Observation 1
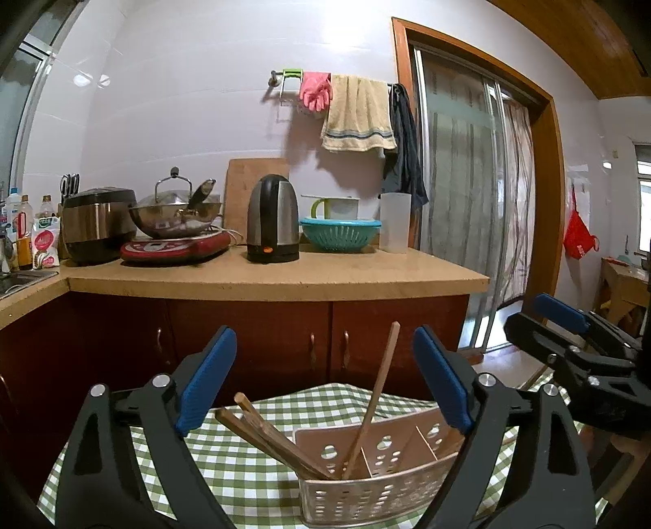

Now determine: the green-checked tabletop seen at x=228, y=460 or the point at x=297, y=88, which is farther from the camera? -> point at x=297, y=88
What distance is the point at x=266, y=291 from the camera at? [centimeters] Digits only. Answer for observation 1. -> 47.5
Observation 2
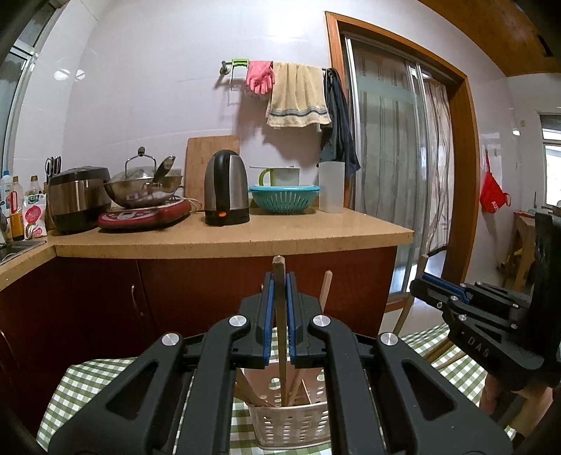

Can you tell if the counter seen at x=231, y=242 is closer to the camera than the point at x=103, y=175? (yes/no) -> Yes.
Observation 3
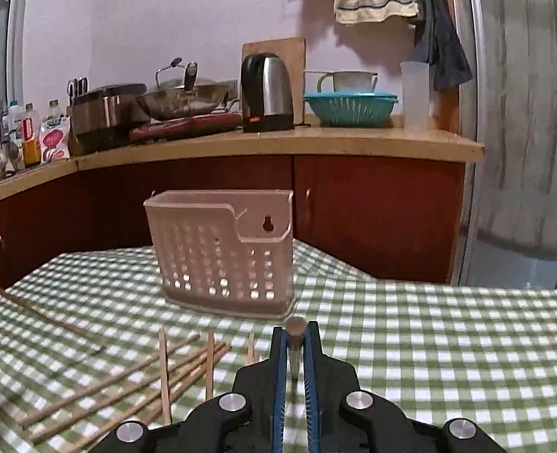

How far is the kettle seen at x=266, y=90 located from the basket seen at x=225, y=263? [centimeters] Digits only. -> 61.6
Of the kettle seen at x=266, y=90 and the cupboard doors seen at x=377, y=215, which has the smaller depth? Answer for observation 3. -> cupboard doors
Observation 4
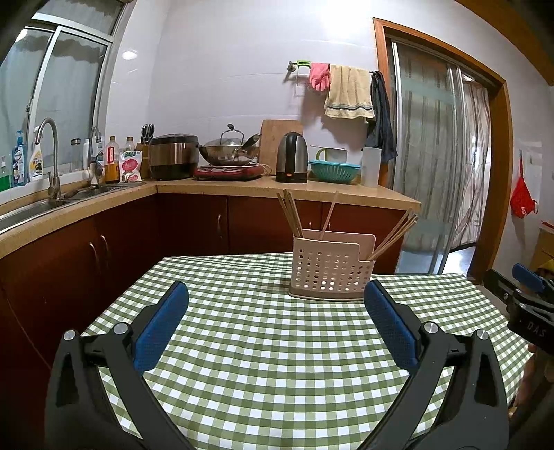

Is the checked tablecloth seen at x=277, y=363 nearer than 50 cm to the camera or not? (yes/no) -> Yes.
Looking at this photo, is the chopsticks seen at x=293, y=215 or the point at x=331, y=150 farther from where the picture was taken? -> point at x=331, y=150
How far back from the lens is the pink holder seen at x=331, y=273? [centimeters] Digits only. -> 43.4
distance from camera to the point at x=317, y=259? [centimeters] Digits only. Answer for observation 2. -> 53.8
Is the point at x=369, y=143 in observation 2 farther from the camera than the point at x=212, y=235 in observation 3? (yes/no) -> Yes.
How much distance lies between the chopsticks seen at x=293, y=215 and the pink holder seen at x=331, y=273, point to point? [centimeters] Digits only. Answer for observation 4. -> 15.2
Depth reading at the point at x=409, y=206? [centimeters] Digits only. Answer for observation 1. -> 83.1
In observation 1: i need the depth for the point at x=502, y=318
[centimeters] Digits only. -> 171.8
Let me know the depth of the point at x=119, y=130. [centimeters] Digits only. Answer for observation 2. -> 83.9
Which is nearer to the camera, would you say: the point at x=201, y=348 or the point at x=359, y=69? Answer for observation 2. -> point at x=201, y=348
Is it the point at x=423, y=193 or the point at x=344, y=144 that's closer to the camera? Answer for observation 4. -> point at x=344, y=144
